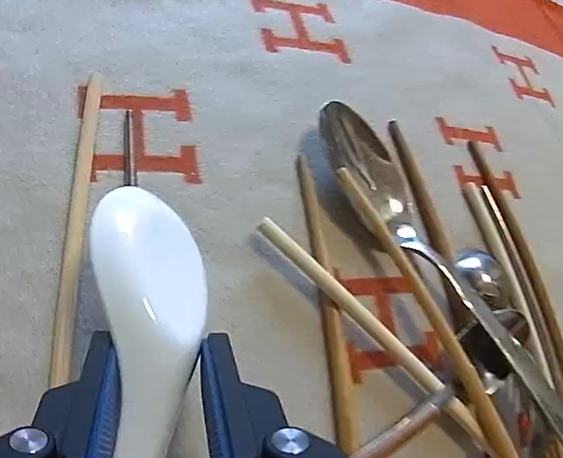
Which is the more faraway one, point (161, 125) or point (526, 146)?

Point (526, 146)

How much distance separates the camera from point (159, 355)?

11.0 cm

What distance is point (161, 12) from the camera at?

21.0 cm

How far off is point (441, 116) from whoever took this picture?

24.8 cm

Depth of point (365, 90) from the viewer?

23.4 cm

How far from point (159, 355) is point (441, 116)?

19.8 cm

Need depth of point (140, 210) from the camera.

13.3 cm

